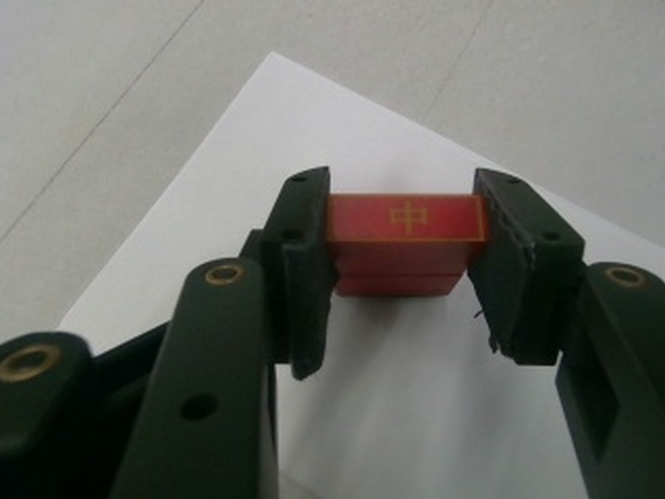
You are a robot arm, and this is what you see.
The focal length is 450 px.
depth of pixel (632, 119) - 5.8 in
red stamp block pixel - (406, 235)
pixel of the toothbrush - No toothbrush in view
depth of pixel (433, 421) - 4.7 in
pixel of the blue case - Not visible
